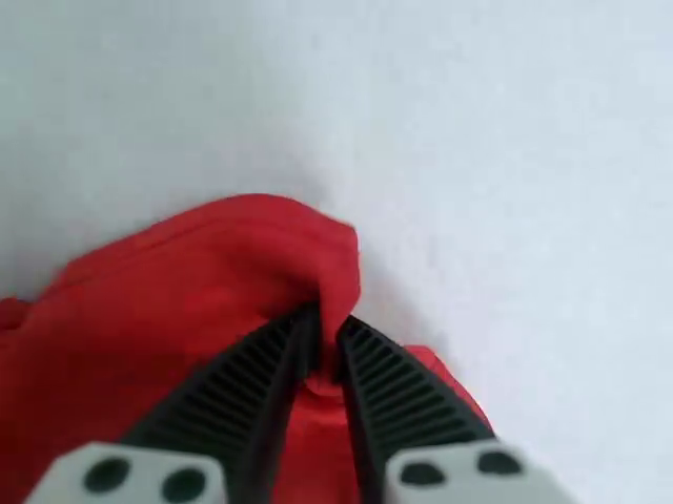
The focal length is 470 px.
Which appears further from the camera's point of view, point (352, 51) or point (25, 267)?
point (25, 267)

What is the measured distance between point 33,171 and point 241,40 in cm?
8.1

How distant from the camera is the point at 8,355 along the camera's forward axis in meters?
0.144

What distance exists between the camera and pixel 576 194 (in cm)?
15.1

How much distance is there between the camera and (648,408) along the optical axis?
0.584 feet

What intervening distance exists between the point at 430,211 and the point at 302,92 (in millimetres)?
55

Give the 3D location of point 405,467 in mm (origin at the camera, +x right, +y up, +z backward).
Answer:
(9, -34, -75)

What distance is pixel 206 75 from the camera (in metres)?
0.141

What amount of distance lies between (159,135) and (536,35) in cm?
11.5

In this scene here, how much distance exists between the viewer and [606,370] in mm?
173

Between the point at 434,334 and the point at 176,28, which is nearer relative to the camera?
the point at 176,28

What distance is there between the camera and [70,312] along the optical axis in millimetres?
143

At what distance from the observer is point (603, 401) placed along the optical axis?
0.582 feet

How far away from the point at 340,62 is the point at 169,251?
0.246 feet

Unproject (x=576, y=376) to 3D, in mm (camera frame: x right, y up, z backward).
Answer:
(84, -45, -174)

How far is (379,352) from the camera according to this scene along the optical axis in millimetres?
112

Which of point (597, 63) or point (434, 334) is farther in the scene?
point (434, 334)

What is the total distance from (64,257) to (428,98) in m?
0.132

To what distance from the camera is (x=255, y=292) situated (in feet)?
0.476

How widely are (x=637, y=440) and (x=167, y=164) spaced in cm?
19.9

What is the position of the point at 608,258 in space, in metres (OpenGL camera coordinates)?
(0.087, -0.002, -0.159)
